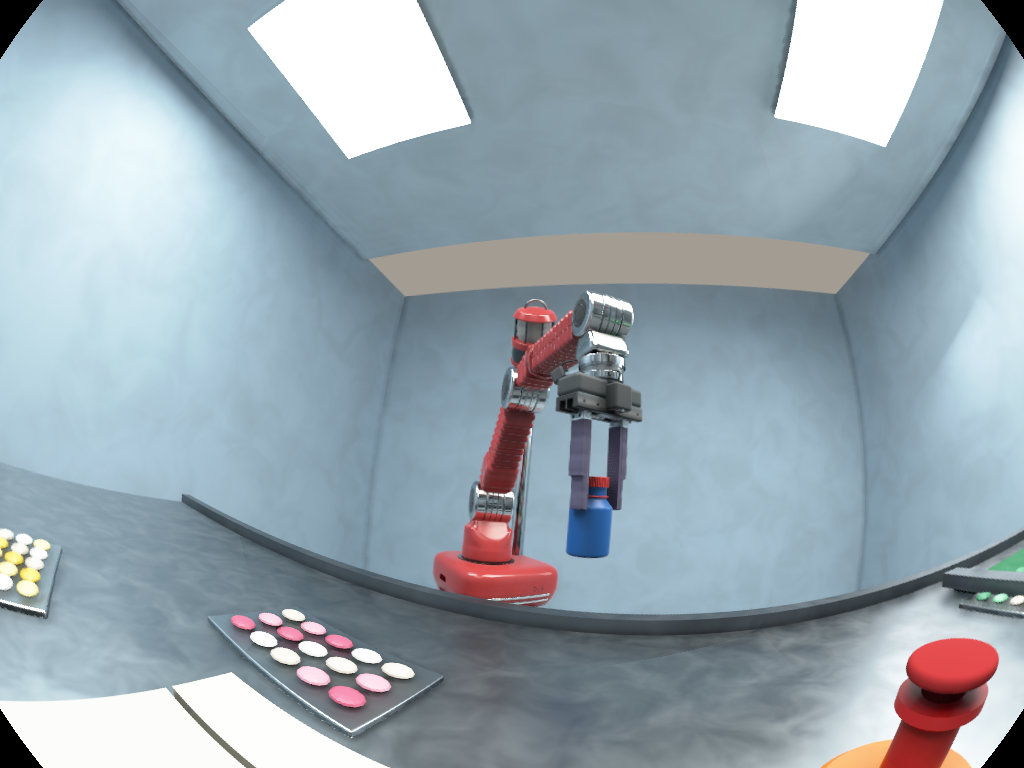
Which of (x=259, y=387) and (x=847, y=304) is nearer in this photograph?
(x=259, y=387)

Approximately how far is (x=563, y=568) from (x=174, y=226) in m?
3.77

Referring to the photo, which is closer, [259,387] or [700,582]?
[259,387]

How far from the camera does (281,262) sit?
2281 millimetres

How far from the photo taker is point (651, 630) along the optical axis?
0.42m

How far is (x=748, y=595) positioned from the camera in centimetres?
230.3

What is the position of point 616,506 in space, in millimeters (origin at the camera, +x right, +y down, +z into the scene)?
(144, 169, 472)

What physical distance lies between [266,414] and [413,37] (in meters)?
2.55

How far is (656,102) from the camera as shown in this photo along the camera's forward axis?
1.50 m

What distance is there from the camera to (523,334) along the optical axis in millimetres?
1290

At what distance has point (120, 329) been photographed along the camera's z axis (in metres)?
1.11

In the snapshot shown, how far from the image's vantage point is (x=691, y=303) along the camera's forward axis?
3211 millimetres

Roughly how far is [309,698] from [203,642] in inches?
5.67

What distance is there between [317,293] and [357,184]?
3.176 feet

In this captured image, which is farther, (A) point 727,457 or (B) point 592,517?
(A) point 727,457

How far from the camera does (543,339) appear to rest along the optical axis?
71.8cm

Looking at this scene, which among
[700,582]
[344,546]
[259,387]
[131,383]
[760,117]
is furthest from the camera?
[344,546]

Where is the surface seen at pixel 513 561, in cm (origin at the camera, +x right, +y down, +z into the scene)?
(0.5, 53.9, 102.1)

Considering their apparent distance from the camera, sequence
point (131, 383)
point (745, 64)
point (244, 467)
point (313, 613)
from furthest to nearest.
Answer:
point (244, 467)
point (131, 383)
point (745, 64)
point (313, 613)

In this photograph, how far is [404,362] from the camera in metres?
3.81

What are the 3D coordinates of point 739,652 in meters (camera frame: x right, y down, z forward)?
(0.291, 0.344, 0.314)

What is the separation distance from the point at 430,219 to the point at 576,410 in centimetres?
271.9

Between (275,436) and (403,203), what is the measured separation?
2023 mm
